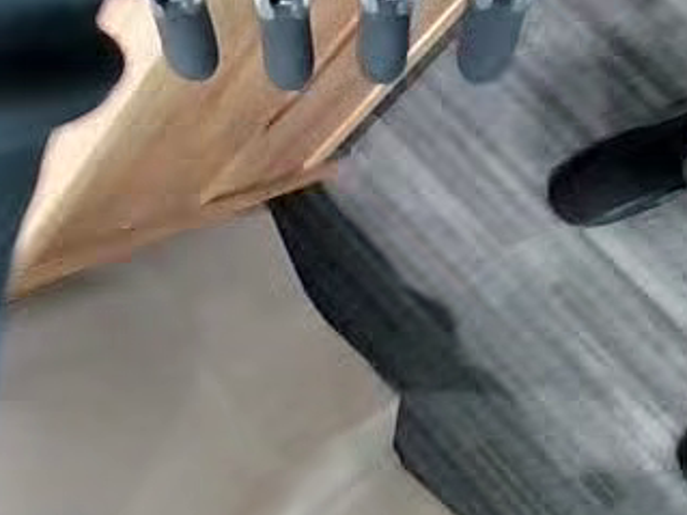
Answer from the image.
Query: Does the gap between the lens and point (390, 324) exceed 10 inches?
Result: Yes
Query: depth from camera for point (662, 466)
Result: 66.1 centimeters
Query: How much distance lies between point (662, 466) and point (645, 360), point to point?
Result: 10.0 centimeters
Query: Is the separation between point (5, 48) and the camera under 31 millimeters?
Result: No
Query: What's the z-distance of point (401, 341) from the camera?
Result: 72.0 centimeters
